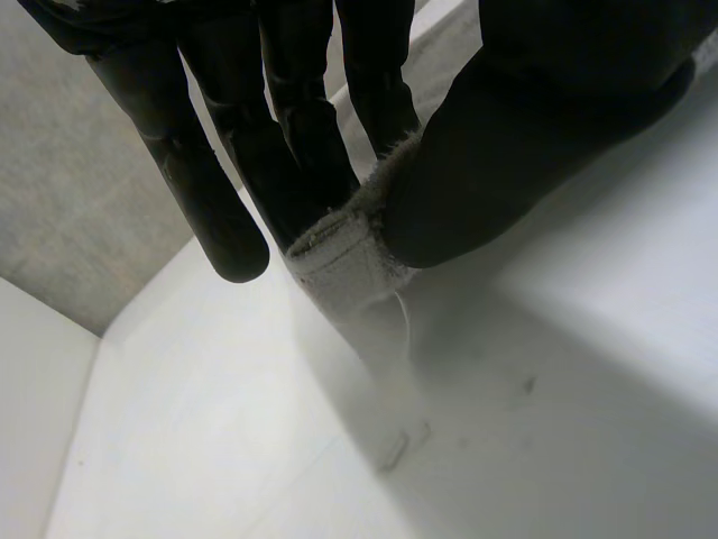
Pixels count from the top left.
Input: the depth at the spot at <585, 338>? Tell me briefly.
Output: 0.148 m.
Input: From the camera, how far is the spot at <144, 313>? Tell me briefly.
Output: Maybe 0.564 m.
Input: Is the spot at <150, 356> set back farther from the camera than the spot at <364, 478>? Write 1 for yes and 0 for no.
Output: 1
Input: Report the point-to-point distance between the spot at <19, 505> and the spot at <27, 357>. Tell me briefly.
Output: approx 0.201 m
Input: I want the one farther from the camera, the spot at <19, 505> or the spot at <27, 357>. Answer in a sentence.
Output: It would be the spot at <27, 357>.
Input: What's the distance from my viewpoint to the spot at <52, 392>? Tell me briefly.
Output: Maybe 0.478 m.
Input: How far apart are the spot at <585, 338> and the spot at <364, 478> in real space, point to point? Answer in a sentence.
Output: The distance is about 0.096 m.
